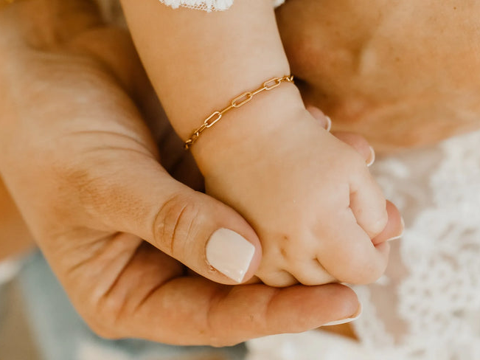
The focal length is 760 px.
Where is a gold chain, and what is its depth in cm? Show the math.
Pixel: (234, 105)
Edge pixels: (185, 142), (293, 75)
Size in the image = sqrt((293 - 185)**2 + (142 - 75)**2) = 127 px
True size ~ 3.9 cm
Depth = focal length * true size / size in the image = 760 * 3.9 / 127 = 23.3 cm
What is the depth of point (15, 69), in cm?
27.5
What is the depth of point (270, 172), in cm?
22.4
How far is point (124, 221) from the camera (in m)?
0.24
